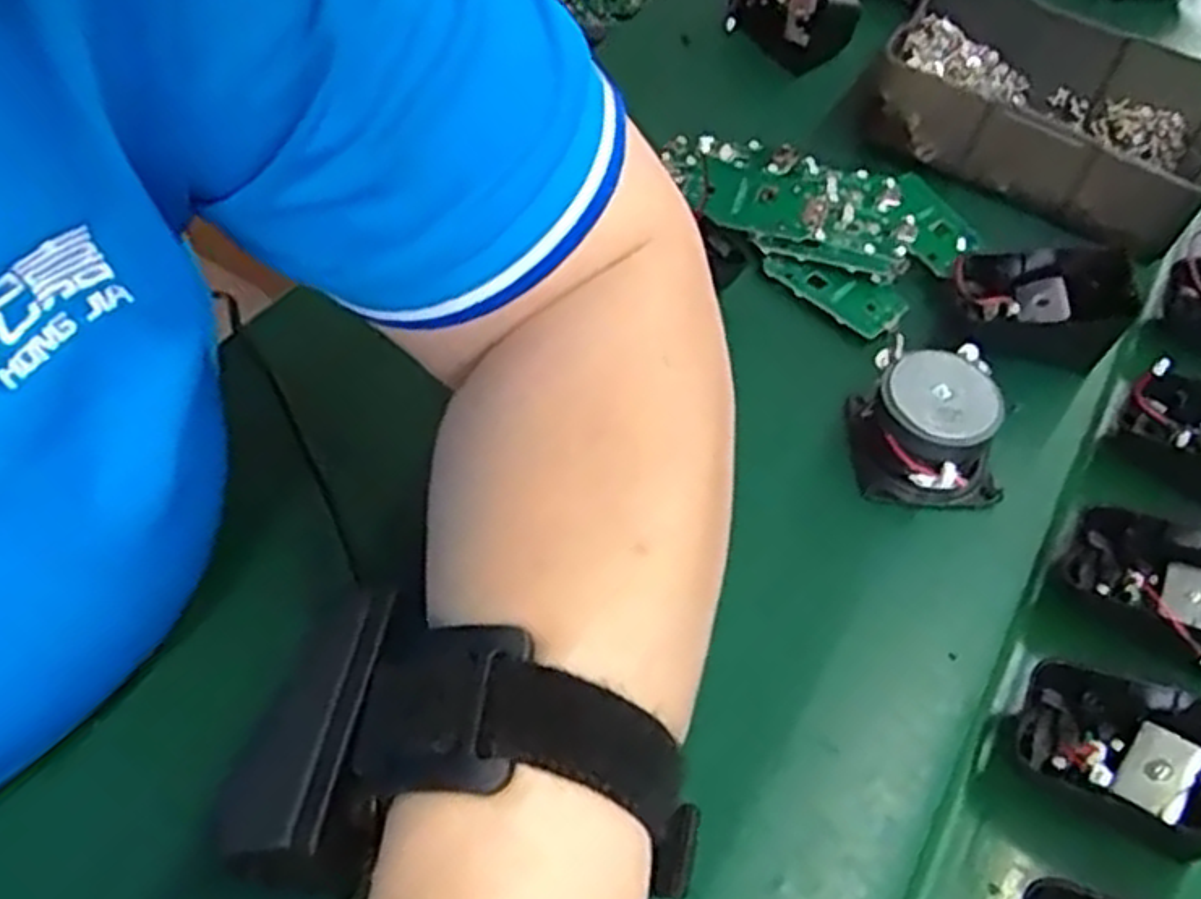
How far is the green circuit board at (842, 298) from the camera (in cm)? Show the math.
Endpoints: (764, 256), (897, 327)
Actual span ≈ 6.4 cm
Apparent span = √((897 − 764)² + (327 − 256)²) = 151 px
Focal length ≈ 1030 px
Distance = focal length × actual span / apparent span = 1030 × 6.4 / 151 = 43.7 cm
